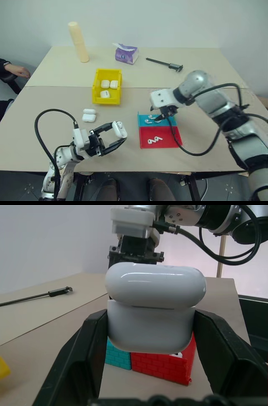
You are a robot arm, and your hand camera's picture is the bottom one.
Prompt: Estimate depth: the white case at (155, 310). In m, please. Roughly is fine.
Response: 0.09 meters

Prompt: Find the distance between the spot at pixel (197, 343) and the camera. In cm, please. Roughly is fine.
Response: 9 centimeters

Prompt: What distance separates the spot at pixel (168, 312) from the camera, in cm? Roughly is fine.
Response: 9 centimeters

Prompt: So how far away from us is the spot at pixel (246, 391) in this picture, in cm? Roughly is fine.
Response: 6 centimeters

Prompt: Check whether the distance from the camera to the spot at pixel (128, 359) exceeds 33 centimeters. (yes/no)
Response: no

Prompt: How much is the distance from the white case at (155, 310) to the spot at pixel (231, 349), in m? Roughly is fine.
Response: 0.04 meters

